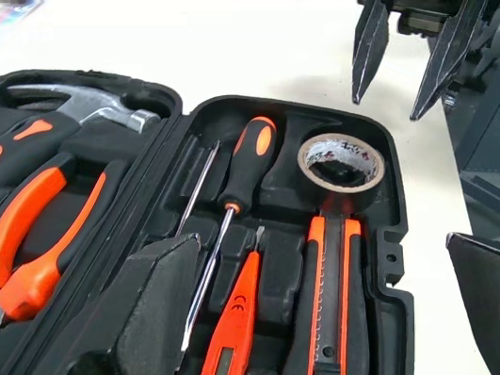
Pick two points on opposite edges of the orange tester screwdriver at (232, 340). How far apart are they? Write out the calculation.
Actual size ≈ 1.7 cm
Endpoints: (213, 335), (250, 346)
Apparent size = √((250 − 213)² + (346 − 335)²) = 39 px
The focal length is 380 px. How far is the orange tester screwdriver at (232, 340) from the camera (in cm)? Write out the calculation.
Depth = focal length × actual size ÷ apparent size = 380 × 1.7 ÷ 39 = 16.6 cm
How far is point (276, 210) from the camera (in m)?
0.217
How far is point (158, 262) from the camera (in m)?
0.075
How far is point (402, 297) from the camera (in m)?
0.173
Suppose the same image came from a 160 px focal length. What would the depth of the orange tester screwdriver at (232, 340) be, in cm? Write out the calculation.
Depth = focal length × actual size ÷ apparent size = 160 × 1.7 ÷ 39 = 7.0 cm
